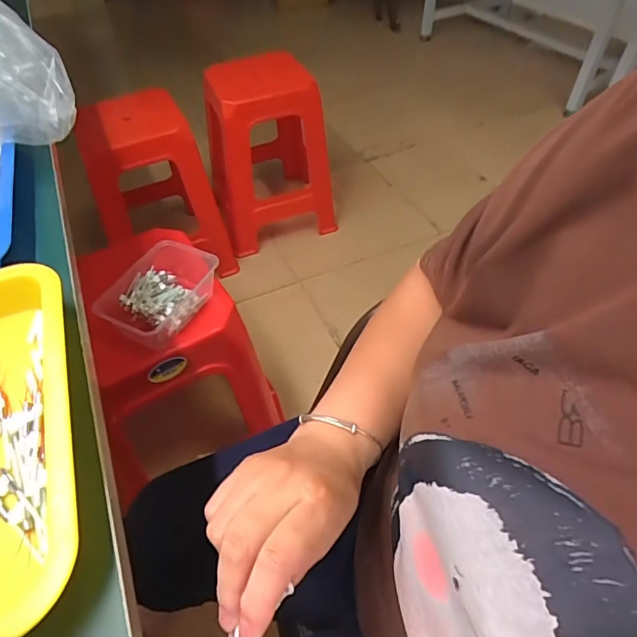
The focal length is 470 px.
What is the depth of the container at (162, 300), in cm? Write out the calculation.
Edges: (123, 333), (205, 251)
Actual size ≈ 17.2 cm
Apparent size = √((205 − 123)² + (333 − 251)²) = 116 px
Depth = focal length × actual size / apparent size = 470 × 17.2 / 116 = 69.7 cm
